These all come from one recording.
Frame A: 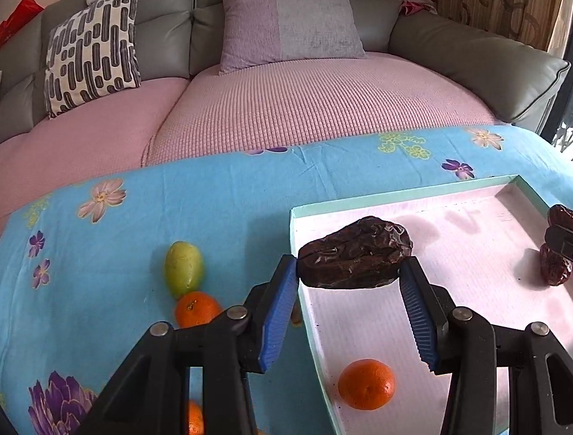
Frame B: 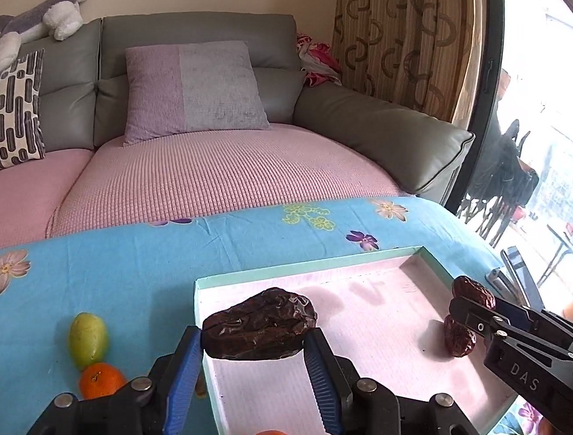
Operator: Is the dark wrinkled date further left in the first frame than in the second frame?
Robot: No
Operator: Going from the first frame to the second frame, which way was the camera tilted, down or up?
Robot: Up
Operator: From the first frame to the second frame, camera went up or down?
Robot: Up
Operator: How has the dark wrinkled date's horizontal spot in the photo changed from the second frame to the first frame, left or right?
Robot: Right
